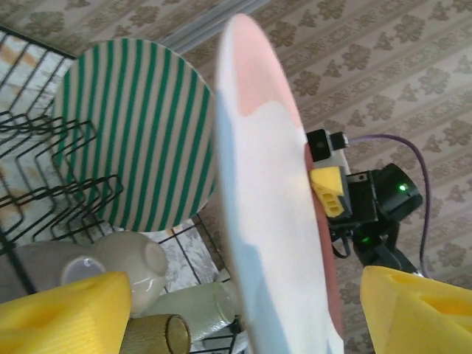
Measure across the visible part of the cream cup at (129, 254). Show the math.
Actual size ≈ 10.0 cm
Edges: (115, 232), (156, 297)
Size in the image = sqrt((156 - 115)^2 + (297 - 232)^2) = 77 px
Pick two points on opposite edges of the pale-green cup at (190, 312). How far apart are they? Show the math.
Actual size ≈ 6.7 cm
Edges: (183, 289), (199, 340)
Size in the image = sqrt((199 - 183)^2 + (340 - 289)^2) = 53 px
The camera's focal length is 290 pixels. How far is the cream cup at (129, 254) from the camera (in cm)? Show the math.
Depth = focal length * actual size / size in the image = 290 * 10.0 / 77 = 37.7 cm
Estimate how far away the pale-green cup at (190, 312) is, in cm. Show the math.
Depth = focal length * actual size / size in the image = 290 * 6.7 / 53 = 36.7 cm
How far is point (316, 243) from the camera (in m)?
0.246
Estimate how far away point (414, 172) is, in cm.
72.9
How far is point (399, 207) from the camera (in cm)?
38.3
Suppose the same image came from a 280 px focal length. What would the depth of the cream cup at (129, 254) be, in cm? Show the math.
Depth = focal length * actual size / size in the image = 280 * 10.0 / 77 = 36.4 cm
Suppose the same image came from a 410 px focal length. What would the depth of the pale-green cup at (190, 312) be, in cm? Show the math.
Depth = focal length * actual size / size in the image = 410 * 6.7 / 53 = 51.8 cm
